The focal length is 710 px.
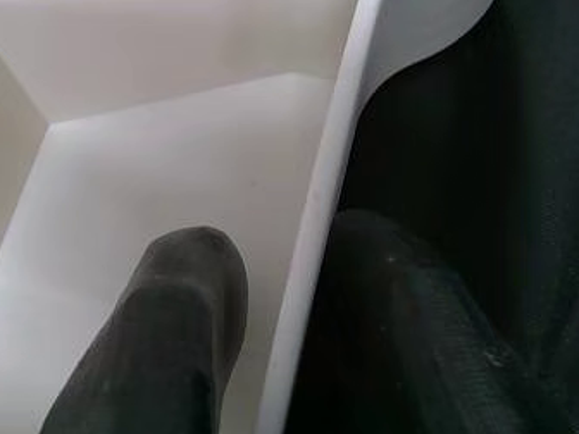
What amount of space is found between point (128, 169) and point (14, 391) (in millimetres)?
46

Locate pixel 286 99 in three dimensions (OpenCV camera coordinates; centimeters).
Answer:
(-0.1, -2.2, 13.2)

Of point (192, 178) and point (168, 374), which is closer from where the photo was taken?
point (168, 374)

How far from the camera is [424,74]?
0.136 metres

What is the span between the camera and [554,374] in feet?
0.348

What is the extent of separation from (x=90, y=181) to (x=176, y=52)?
31 millimetres

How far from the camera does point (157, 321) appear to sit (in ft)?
0.222

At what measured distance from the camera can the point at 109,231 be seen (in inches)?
5.09

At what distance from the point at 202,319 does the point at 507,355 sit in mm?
29

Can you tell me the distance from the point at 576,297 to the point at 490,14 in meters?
0.058

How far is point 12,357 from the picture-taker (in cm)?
12.1

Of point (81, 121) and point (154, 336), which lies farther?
point (81, 121)

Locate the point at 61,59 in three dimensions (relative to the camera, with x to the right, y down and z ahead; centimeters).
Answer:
(-4.2, -2.9, 12.4)

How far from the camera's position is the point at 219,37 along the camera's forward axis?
12.0cm

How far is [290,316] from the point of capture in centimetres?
7.4

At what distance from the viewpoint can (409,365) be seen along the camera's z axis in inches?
2.64

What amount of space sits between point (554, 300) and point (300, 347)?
0.174 ft

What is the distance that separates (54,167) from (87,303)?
0.030 meters

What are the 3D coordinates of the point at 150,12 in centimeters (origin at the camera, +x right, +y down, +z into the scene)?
(-2.3, -3.4, 11.3)

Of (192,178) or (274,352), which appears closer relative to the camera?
(274,352)

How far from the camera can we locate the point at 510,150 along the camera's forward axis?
124mm
